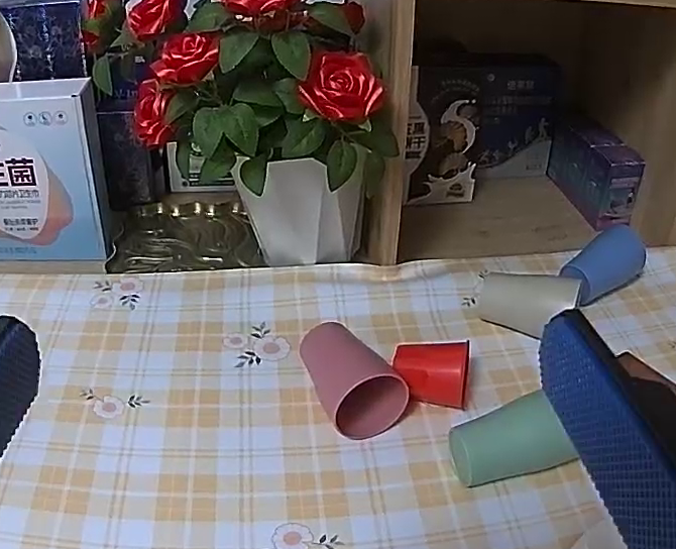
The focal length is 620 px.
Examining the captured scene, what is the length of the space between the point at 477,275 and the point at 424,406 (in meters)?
0.22

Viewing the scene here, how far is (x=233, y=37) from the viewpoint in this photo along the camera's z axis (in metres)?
0.51

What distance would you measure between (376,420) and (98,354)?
0.942 feet

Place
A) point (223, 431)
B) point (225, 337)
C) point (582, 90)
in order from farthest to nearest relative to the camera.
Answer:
point (582, 90) → point (225, 337) → point (223, 431)

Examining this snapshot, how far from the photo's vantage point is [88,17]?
616mm

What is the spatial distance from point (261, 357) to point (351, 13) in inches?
15.07

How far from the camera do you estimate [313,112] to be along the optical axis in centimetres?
54.5

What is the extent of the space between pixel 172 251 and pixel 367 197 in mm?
282

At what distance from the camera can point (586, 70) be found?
0.96m

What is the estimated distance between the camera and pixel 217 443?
20.94 inches

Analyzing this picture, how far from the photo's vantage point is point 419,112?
85.2 cm

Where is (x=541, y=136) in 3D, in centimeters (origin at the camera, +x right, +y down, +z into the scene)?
(34.4, -21.8, 98.6)

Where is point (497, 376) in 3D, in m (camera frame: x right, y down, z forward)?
(0.161, 0.108, 0.612)

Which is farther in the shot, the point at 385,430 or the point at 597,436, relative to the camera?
the point at 385,430

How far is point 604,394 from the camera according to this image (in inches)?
3.76

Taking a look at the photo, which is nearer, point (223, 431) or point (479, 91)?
point (223, 431)

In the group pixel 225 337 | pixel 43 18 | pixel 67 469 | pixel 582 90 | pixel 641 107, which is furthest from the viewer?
pixel 582 90

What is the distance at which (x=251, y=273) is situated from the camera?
73.3 cm

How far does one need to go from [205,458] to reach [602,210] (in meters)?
0.67

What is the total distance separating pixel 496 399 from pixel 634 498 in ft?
1.72

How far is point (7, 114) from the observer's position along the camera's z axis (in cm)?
65.4

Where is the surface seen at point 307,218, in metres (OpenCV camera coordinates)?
(-0.035, -0.063, 0.698)
